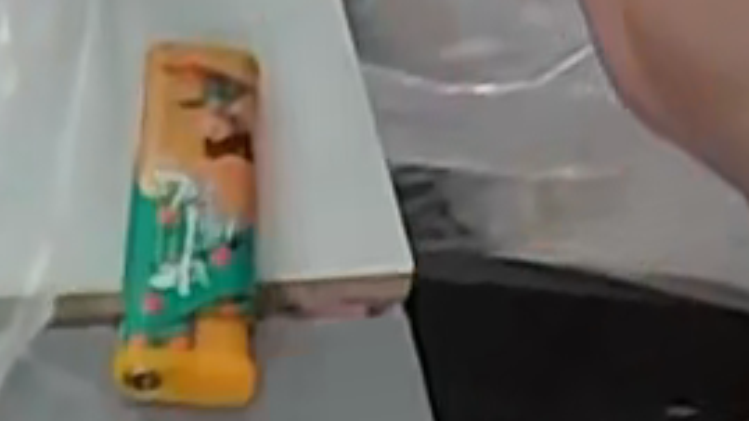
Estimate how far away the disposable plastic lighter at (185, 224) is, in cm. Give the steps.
Edges: (187, 41), (187, 408)
Real size ≈ 6.6 cm
Size in the image = 408 - 41 = 367 px
Focal length ≈ 1670 px
Distance from the camera = focal length * real size / size in the image = 1670 * 6.6 / 367 = 30.0 cm
